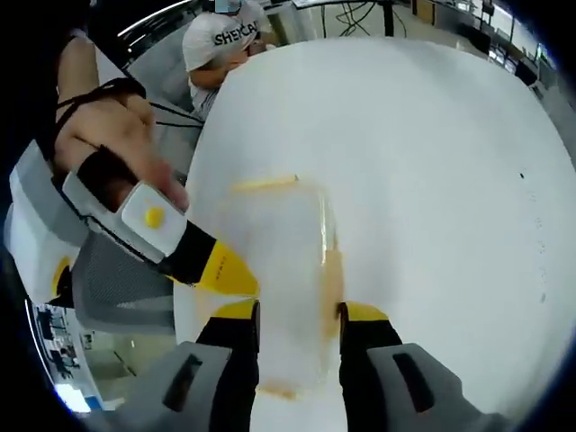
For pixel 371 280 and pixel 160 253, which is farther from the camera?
pixel 371 280

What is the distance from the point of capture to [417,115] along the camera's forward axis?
0.710 ft

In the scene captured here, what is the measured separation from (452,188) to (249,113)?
342 millimetres

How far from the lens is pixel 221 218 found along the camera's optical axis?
25.0 cm

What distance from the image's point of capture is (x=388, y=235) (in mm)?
186

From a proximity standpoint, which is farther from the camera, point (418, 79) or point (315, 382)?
point (418, 79)

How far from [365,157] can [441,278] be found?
17.1cm

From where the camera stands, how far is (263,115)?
291 millimetres

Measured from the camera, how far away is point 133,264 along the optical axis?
0.724 feet

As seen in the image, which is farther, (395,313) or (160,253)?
(395,313)

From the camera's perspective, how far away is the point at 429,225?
0.574ft

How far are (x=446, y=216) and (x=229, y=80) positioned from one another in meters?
0.546

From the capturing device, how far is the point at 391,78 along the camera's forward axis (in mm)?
252

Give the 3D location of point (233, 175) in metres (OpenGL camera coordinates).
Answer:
(-0.090, 0.065, -0.266)

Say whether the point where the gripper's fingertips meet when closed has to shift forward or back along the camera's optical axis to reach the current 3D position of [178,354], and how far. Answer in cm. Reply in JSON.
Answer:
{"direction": "back", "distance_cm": 8.1}

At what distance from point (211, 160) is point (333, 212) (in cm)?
22.1

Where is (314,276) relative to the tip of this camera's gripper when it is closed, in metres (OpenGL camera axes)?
(0.009, -0.006, -0.068)

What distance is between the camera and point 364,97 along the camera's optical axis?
250mm

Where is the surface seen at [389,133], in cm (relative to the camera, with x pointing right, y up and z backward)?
(12.9, 11.7, -22.0)

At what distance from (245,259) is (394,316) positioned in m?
0.183

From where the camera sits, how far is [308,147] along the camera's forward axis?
24.5 cm

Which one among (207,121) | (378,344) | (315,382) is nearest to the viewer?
(378,344)

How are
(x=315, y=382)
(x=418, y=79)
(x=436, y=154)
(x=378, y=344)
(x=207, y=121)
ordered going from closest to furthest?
(x=378, y=344) → (x=315, y=382) → (x=436, y=154) → (x=418, y=79) → (x=207, y=121)

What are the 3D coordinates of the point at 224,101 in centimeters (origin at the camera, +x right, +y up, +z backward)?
(-15.8, 26.4, -34.7)

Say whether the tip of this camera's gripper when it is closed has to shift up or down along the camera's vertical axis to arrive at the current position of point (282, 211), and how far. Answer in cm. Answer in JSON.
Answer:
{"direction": "up", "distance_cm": 6.5}

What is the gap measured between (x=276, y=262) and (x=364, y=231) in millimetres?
103

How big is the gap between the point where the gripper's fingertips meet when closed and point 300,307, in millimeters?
74
